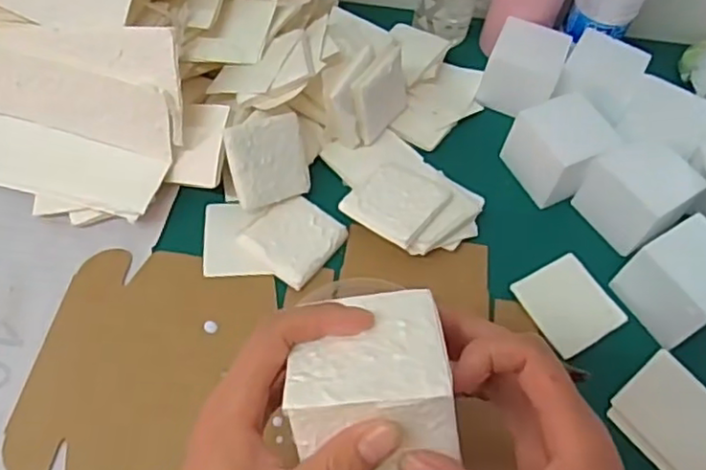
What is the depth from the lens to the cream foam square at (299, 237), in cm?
52.2
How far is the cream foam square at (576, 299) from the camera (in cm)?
51.4
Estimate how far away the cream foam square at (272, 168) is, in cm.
53.1
